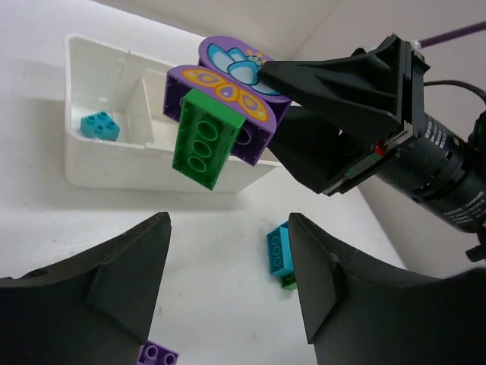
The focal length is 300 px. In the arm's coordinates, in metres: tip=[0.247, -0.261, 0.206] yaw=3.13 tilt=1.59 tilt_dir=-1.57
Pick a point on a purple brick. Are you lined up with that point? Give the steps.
Purple brick: pixel (226, 55)
Going straight down, the gripper lands at: (121, 320)
Error right in the picture ≈ -0.027 m, after correcting for the viewing angle (in raw pixels, the point is right of the landing spot)
Error up in the picture ≈ 0.085 m
Picture right, in the arm's axes = (cos(yaw), sin(yaw)) = (cos(3.13), sin(3.13)) = (-1.000, 0.012)
Picture up, in the arm's axes = (-sin(yaw), cos(yaw)) = (-0.012, -1.000)
Move = error right * picture right + error up * picture up = -0.027 * (-1.000, 0.012) + 0.085 * (-0.012, -1.000) = (0.026, -0.085) m
New position = tip + move = (0.247, -0.261) + (0.026, -0.085) = (0.273, -0.346) m
Length of the move = sqrt(0.026^2 + (-0.085)^2) = 0.089 m
Lined up (within 0.02 m)? 0.089 >= 0.02, so no
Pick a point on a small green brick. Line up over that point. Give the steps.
Small green brick: pixel (289, 284)
Going straight down, the gripper lands at: (121, 320)
Error right in the picture ≈ 0.205 m
Error up in the picture ≈ 0.075 m
Picture right, in the arm's axes = (cos(yaw), sin(yaw)) = (cos(3.13), sin(3.13)) = (-1.000, 0.012)
Picture up, in the arm's axes = (-sin(yaw), cos(yaw)) = (-0.012, -1.000)
Move = error right * picture right + error up * picture up = 0.205 * (-1.000, 0.012) + 0.075 * (-0.012, -1.000) = (-0.206, -0.073) m
New position = tip + move = (0.247, -0.261) + (-0.206, -0.073) = (0.041, -0.334) m
Length of the move = sqrt((-0.206)^2 + (-0.073)^2) = 0.219 m
Lined up to begin with (within 0.02 m)? 0.219 >= 0.02, so no
